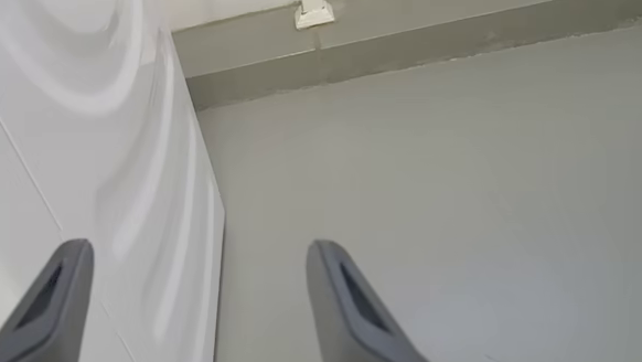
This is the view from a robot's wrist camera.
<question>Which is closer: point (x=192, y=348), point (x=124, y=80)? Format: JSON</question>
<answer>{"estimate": "point (x=124, y=80)"}</answer>
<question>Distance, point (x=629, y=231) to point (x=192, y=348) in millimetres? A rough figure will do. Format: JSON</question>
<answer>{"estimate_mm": 508}</answer>
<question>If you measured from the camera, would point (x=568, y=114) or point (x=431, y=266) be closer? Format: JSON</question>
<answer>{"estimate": "point (x=431, y=266)"}</answer>
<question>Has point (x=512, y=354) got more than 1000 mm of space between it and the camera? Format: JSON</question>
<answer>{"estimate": false}</answer>
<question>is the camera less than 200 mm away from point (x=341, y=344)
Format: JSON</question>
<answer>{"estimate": true}</answer>
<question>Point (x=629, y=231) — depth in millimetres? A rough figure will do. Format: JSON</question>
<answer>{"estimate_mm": 699}</answer>
